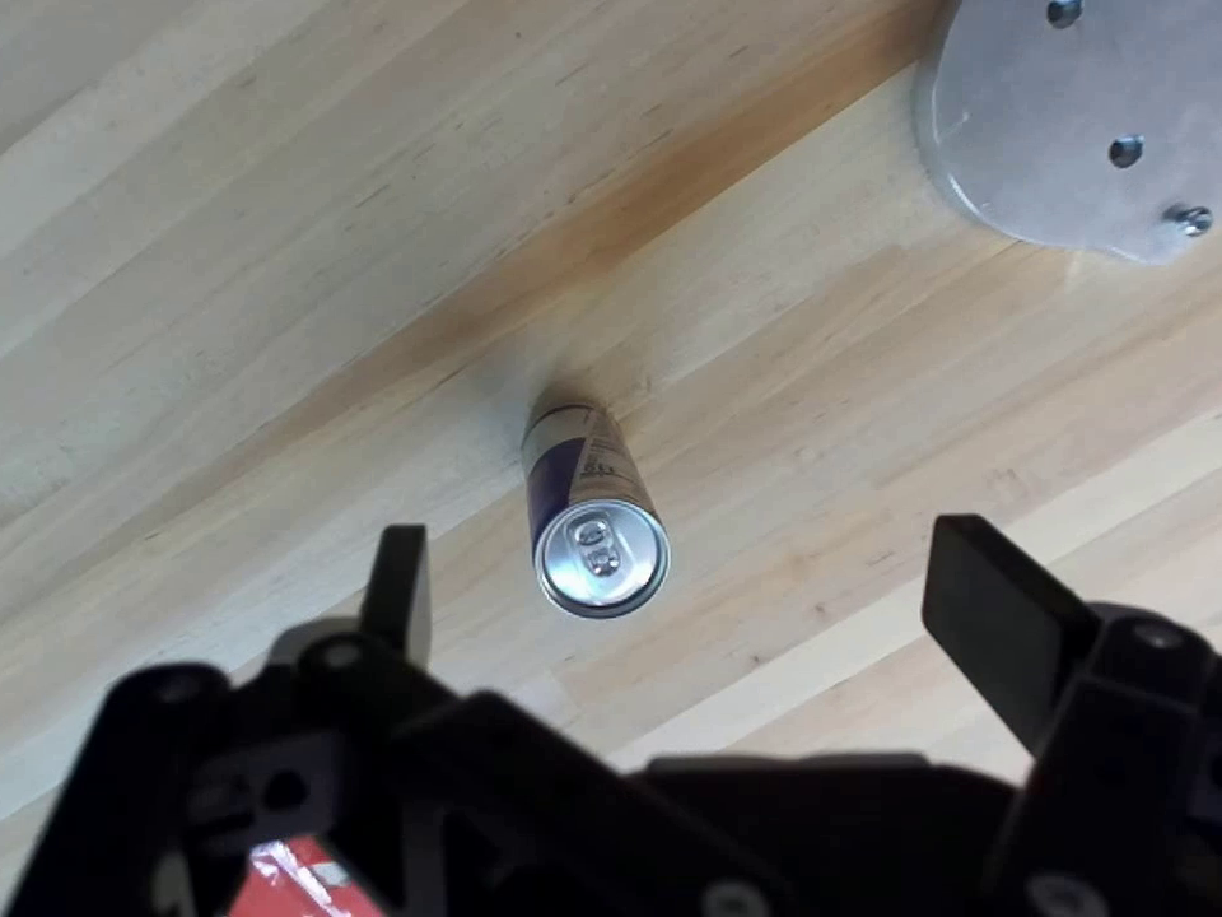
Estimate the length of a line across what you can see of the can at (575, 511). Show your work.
Physical size ≈ 4.7 cm
Endpoints: (529, 516), (652, 505)
Apparent size = √((652 − 529)² + (516 − 505)²) = 123 px
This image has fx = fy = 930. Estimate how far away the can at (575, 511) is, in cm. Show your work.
Distance from the camera = focal length × physical size ÷ apparent size = 930 × 4.7 ÷ 123 = 35.5 cm
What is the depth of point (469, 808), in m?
0.087
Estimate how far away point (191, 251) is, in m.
0.434
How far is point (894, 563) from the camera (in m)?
0.492
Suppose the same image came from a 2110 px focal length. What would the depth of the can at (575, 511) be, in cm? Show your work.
Distance from the camera = focal length × physical size ÷ apparent size = 2110 × 4.7 ÷ 123 = 80.6 cm
